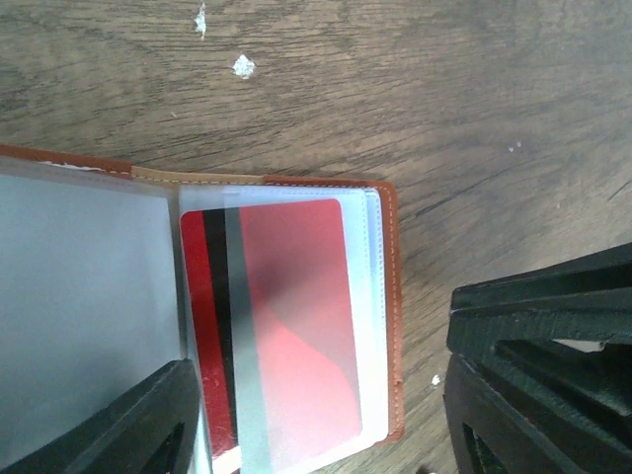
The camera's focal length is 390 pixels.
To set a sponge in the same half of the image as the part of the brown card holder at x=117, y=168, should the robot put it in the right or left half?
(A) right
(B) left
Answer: (B)
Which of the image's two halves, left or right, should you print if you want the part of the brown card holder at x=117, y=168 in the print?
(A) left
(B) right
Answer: (A)
